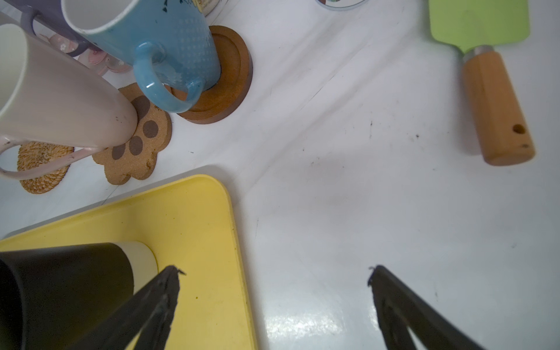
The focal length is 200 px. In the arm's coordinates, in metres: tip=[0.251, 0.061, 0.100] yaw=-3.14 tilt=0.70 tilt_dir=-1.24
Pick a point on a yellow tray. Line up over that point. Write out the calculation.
Yellow tray: at (178, 218)
Where the gripper would land: (295, 243)
Error right in the image ≈ -0.126 m
Error up in the image ≈ 0.020 m
Image right, in the arm's axes = (cos(yaw), sin(yaw)) = (cos(-3.14), sin(-3.14)) = (-1.000, -0.002)
Image up, in the arm's axes = (-sin(yaw), cos(yaw)) = (0.002, -1.000)
Move = error right × image right + error up × image up = -0.126 × (-1.000, -0.002) + 0.020 × (0.002, -1.000) = (0.126, -0.020) m
Goal = tip + move = (0.251, 0.061) + (0.126, -0.020) = (0.377, 0.041) m
Length of the move = √(0.126² + (-0.020)²) = 0.128 m
Lined up to begin with (within 0.02 m)? 0.128 ≥ 0.02, so no
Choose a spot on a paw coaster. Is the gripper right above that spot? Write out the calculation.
Paw coaster: at (129, 159)
Where the gripper would land: (295, 243)
Error right in the image ≈ -0.198 m
Error up in the image ≈ 0.083 m
Image right, in the arm's axes = (cos(yaw), sin(yaw)) = (cos(-3.14), sin(-3.14)) = (-1.000, -0.002)
Image up, in the arm's axes = (-sin(yaw), cos(yaw)) = (0.002, -1.000)
Move = error right × image right + error up × image up = -0.198 × (-1.000, -0.002) + 0.083 × (0.002, -1.000) = (0.198, -0.083) m
Goal = tip + move = (0.251, 0.061) + (0.198, -0.083) = (0.449, -0.022) m
Length of the move = √(0.198² + (-0.083)²) = 0.215 m
Lined up (within 0.02 m)? 0.215 ≥ 0.02, so no
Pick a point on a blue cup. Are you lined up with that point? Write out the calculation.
Blue cup: at (156, 34)
Where the gripper would land: (295, 243)
Error right in the image ≈ -0.078 m
Error up in the image ≈ 0.139 m
Image right, in the arm's axes = (cos(yaw), sin(yaw)) = (cos(-3.14), sin(-3.14)) = (-1.000, -0.002)
Image up, in the arm's axes = (-sin(yaw), cos(yaw)) = (0.002, -1.000)
Move = error right × image right + error up × image up = -0.078 × (-1.000, -0.002) + 0.139 × (0.002, -1.000) = (0.078, -0.139) m
Goal = tip + move = (0.251, 0.061) + (0.078, -0.139) = (0.329, -0.078) m
Length of the move = √(0.078² + (-0.139)²) = 0.159 m
Lined up (within 0.02 m)? 0.159 ≥ 0.02, so no
